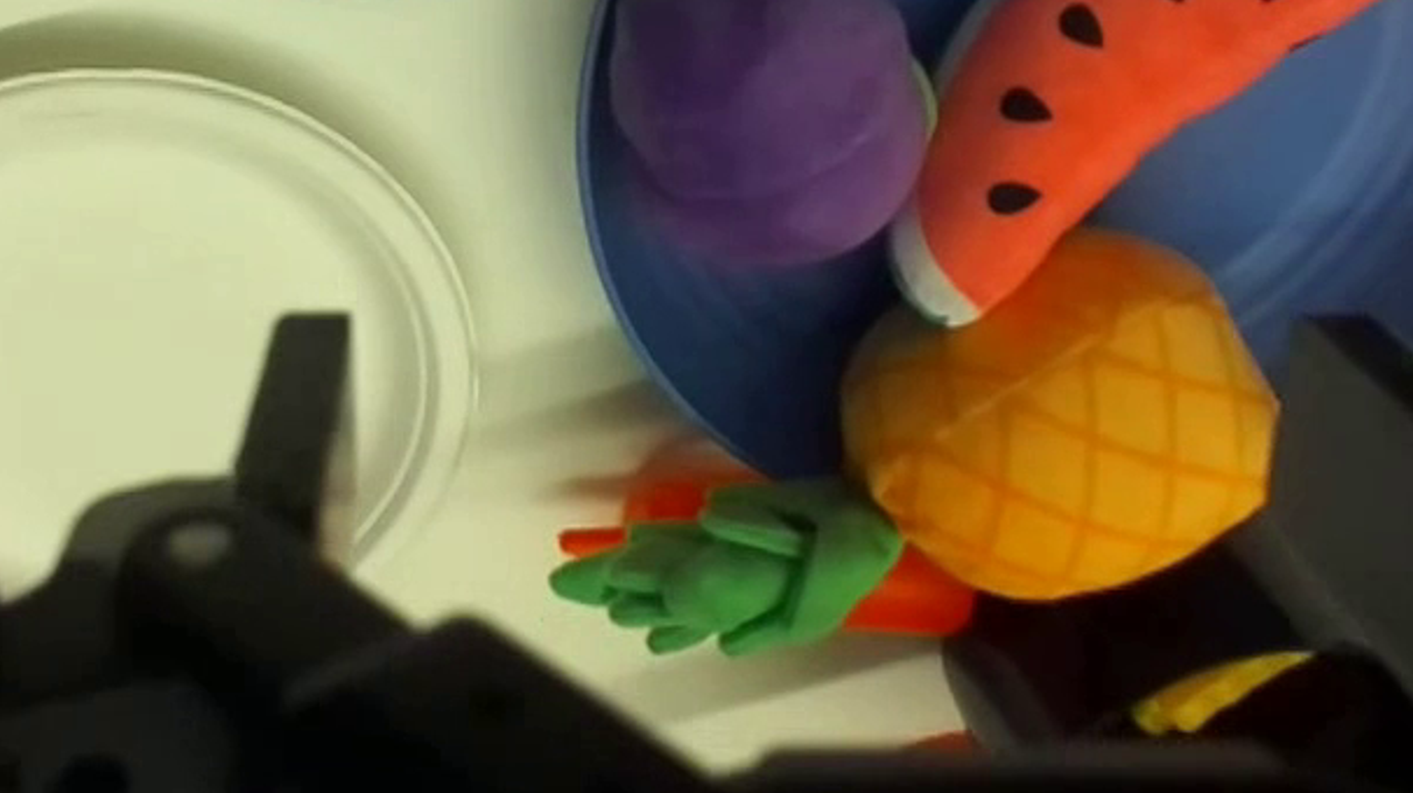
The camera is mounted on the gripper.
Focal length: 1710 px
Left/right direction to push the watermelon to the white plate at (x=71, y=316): left.
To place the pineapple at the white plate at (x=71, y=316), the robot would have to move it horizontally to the left in the image.
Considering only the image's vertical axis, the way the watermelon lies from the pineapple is up.
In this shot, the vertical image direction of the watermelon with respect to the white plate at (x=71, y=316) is up.
